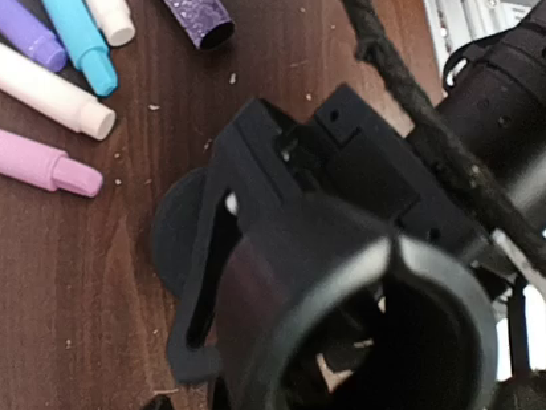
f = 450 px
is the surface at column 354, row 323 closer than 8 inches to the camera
yes
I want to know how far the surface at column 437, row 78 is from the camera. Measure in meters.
~0.369 meters
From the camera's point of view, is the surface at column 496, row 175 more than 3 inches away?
yes
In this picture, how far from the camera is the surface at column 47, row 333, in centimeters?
~30.9 centimeters
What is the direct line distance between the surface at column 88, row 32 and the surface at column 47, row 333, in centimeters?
~24.2 centimeters
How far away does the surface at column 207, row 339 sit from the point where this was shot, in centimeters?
~13.5 centimeters
